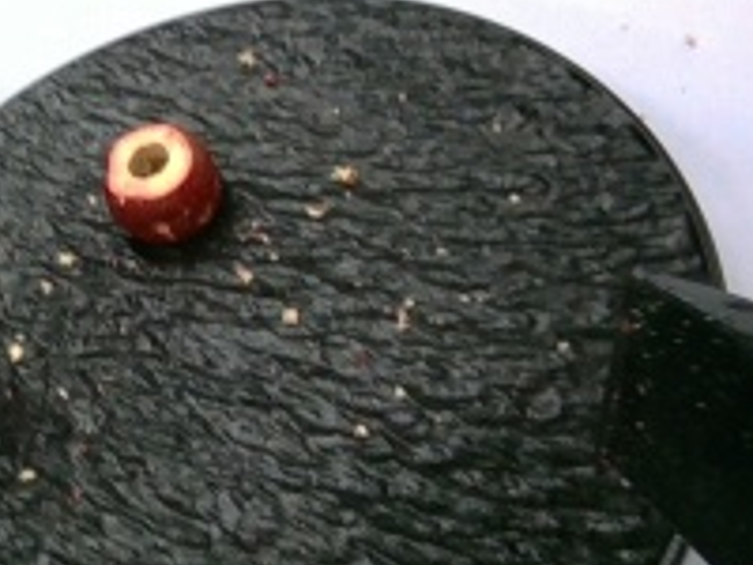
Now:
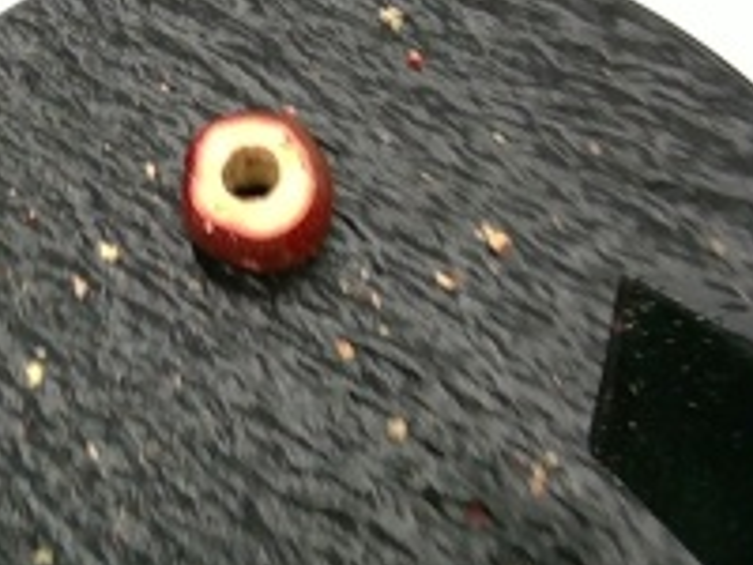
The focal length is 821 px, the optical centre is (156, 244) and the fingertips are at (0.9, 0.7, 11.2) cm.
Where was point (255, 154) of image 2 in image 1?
[150, 148]
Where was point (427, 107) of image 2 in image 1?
[284, 108]
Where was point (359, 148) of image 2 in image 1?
[241, 149]
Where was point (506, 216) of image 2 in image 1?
[351, 159]
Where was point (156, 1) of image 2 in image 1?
[85, 92]
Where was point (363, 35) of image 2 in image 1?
[231, 76]
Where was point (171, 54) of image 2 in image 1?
[98, 123]
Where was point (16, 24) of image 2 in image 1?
out of view
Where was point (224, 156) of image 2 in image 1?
[128, 155]
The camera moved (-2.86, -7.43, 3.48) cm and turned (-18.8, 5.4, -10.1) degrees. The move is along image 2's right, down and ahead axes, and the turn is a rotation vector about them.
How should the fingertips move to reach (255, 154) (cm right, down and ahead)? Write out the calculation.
Match in image 1: (150, 148)
Lens distortion: small
Without the rotation = (150, 148) rotated by (18.8, -5.4, 10.1) degrees = (112, -154)
Shift in y = -154 - 154 = -308 px
Pixels from centre = -154 - 244 = -398 px
Depth = (focal length * move down - pixels from centre * move ahead) / shift = (821 * (-7.43) - (-398) * 3.48) / (-308) = (-6100.03 - (-1385.04)) / (-308) = -4714.99 / (-308) = 15.3 cm
Right of the camera = (x - centre x) * depth / focal length = (255 - 156) * 15.3 / 821 = 1.8 cm
Down from the camera = (y - centre y) * depth / focal length = (154 - 244) * 15.3 / 821 = -1.7 cm
From the fingertips = (right, down, depth) - fingertips = (1.8, -1.7, 15.3) - (0.9, 0.7, 11.2) = (0.9, -2.4, 4.1) cm
Would the fingertips close on that exact spot? no
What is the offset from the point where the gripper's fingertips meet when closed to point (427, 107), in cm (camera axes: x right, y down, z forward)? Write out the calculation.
Match in image 1: (284, 108)
Lens distortion: small
Without the rotation = (284, 108) rotated by (18.8, -5.4, 10.1) degrees = (265, -170)
Shift in y = -170 - 107 = -277 px
Pixels from centre = -170 - 244 = -414 px
Depth = (focal length * move down - pixels from centre * move ahead) / shift = (821 * (-7.43) - (-414) * 3.48) / (-277) = (-6100.03 - (-1440.72)) / (-277) = -4659.31 / (-277) = 16.8 cm
Right of the camera = (x - centre x) * depth / focal length = (427 - 156) * 16.8 / 821 = 5.5 cm
Down from the camera = (y - centre y) * depth / focal length = (107 - 244) * 16.8 / 821 = -2.8 cm
From the fingertips = (right, down, depth) - fingertips = (5.5, -2.8, 16.8) - (0.9, 0.7, 11.2) = (4.6, -3.5, 5.6) cm
Would the fingertips close on that exact spot? no
